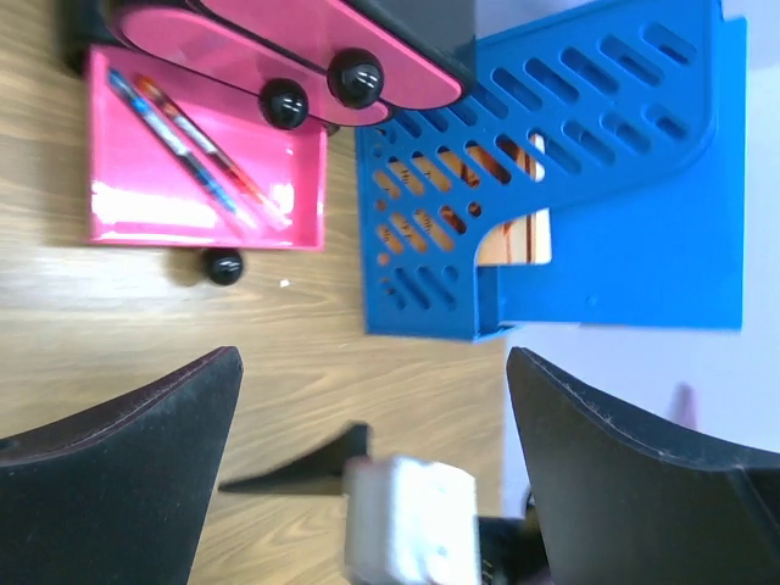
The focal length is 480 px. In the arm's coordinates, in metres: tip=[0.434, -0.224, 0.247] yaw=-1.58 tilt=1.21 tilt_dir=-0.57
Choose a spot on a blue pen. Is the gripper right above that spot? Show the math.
Blue pen: at (117, 82)
Where the gripper would land: (75, 339)
Offset right in the image: about 0.010 m
Offset up in the image: about 0.154 m
Image right, in the arm's axes = (cos(yaw), sin(yaw)) = (cos(-1.58), sin(-1.58)) = (-0.009, -1.000)
Image up, in the arm's axes = (-sin(yaw), cos(yaw)) = (1.000, -0.009)
Move = offset right * image right + offset up * image up = 0.010 * (-0.009, -1.000) + 0.154 * (1.000, -0.009) = (0.154, -0.011) m
Goal = tip + move = (0.434, -0.224) + (0.154, -0.011) = (0.588, -0.235) m
Length of the move = sqrt(0.154^2 + (-0.011)^2) = 0.154 m
Lined up (within 0.02 m)? 0.154 >= 0.02, so no
